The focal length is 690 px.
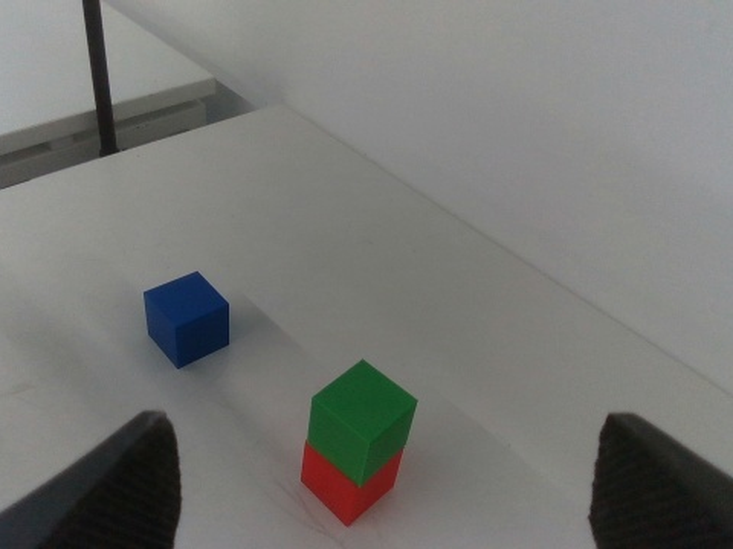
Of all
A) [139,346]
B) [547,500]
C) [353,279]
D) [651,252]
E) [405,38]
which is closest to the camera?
[547,500]

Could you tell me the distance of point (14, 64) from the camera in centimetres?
88.5

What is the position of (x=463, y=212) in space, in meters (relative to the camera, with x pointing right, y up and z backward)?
(0.110, 0.070, -0.787)

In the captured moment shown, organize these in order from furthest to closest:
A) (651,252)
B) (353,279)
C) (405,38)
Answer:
(405,38) → (353,279) → (651,252)

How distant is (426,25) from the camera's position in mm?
716

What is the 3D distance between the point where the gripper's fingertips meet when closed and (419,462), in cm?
44.7

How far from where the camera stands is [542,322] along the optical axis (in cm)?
68.4

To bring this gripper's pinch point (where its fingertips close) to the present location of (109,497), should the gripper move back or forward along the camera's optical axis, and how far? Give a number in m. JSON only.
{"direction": "back", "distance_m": 0.031}

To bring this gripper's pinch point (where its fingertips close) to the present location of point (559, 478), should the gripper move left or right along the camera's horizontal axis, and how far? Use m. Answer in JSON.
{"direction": "right", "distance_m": 0.149}

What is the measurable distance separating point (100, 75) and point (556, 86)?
0.50 metres

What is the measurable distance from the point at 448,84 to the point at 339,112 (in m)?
0.18

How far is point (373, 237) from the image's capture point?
747 millimetres

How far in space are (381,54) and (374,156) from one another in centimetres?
12.6

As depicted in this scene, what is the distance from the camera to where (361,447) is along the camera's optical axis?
43.8cm

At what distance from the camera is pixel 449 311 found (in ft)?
2.23

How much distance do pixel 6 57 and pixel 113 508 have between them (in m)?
0.97

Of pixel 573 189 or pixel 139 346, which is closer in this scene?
pixel 139 346

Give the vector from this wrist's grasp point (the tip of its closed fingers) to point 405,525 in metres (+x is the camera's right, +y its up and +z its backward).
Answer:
(0.024, -0.151, -0.387)

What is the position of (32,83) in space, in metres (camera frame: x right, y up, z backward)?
(-0.414, 0.238, -0.856)

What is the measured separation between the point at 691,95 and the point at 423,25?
0.913ft

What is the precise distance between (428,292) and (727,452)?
0.972 ft

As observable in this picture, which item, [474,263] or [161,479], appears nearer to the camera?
[161,479]

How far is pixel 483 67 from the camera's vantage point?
68.9 cm

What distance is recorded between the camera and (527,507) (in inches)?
20.97

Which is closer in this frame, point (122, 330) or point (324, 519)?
point (324, 519)

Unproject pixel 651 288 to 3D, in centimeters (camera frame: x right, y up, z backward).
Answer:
(26.7, -1.4, -65.6)

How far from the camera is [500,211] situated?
74.7 centimetres
